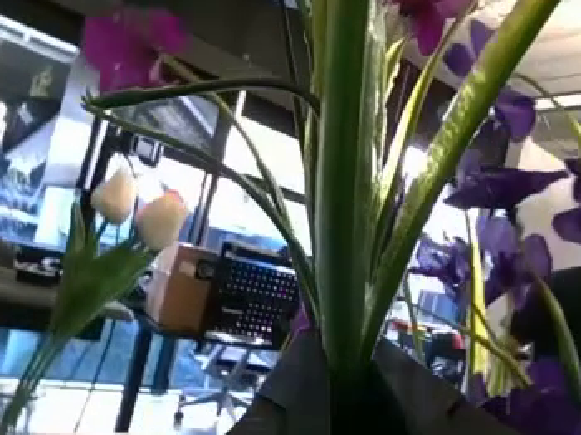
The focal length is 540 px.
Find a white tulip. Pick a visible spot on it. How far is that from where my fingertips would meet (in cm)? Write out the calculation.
Where the fingertips would meet: at (362, 354), depth ≈ 10.9 cm
White tulip: at (160, 218), depth ≈ 42.4 cm
Forward = object depth - fingertip depth = 42.4 - 10.9 = 31.5 cm
Right of the fingertips ≈ -12.8 cm
Down from the fingertips ≈ -5.3 cm
Total distance = sqrt(forward^2 + right^2 + down^2) = sqrt(31.5^2 + (-12.8)^2 + (-5.3)^2) = 34.4 cm
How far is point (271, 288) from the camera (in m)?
2.464
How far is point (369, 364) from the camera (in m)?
0.088
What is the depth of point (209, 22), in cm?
353.9
